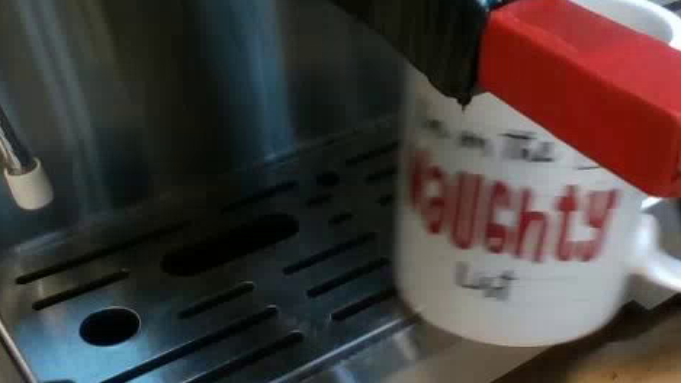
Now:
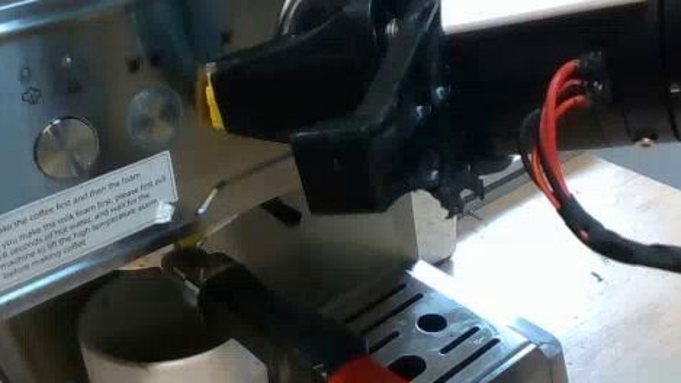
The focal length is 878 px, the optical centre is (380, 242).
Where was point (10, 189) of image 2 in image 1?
out of view
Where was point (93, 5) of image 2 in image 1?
out of view
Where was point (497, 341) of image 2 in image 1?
hidden
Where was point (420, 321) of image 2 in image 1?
hidden
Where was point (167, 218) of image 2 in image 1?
out of view
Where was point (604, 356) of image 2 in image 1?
out of view
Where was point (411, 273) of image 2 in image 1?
hidden
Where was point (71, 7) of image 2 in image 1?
out of view
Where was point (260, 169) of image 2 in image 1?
out of view
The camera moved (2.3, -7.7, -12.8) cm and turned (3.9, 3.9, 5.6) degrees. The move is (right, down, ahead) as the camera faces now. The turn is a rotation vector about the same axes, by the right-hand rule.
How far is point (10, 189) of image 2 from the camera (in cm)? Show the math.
Same point in image 1: out of view, so can't triangulate
Estimated depth ≈ 25.3 cm
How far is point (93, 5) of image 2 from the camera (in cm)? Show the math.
Same point in image 1: out of view, so can't triangulate
Estimated depth ≈ 25.2 cm
